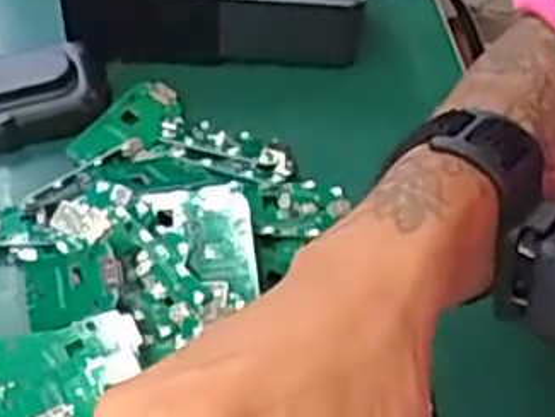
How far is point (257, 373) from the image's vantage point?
9.48 inches

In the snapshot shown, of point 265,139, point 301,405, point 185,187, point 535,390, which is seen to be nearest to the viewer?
point 301,405

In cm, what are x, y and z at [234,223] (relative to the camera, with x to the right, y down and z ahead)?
(-1.9, 0.7, 45.2)

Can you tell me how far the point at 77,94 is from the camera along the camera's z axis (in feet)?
1.698

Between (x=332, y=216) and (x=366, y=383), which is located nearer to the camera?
(x=366, y=383)

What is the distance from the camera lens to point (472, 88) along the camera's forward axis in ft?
1.261

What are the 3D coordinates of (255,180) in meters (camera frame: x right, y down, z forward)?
(-0.011, -0.014, 0.495)

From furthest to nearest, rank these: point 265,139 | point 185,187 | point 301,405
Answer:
point 265,139 > point 185,187 > point 301,405

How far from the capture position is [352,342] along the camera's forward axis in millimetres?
252

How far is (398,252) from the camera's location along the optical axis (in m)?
0.289

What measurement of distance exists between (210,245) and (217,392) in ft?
0.721

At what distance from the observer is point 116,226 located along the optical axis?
443 mm

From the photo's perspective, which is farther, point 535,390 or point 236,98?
point 236,98

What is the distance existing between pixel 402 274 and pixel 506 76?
0.457 ft

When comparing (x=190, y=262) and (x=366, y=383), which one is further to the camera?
(x=190, y=262)

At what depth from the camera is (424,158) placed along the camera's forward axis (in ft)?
1.111

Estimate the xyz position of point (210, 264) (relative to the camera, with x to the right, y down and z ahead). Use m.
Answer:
(-0.030, 0.025, 0.454)

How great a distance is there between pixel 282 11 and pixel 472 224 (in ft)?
0.794

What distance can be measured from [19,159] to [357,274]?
0.284 m

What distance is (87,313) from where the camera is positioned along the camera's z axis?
44.3 centimetres

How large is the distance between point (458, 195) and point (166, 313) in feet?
0.571

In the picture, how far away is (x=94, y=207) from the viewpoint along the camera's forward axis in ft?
1.479

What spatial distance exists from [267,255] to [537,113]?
5.90 inches
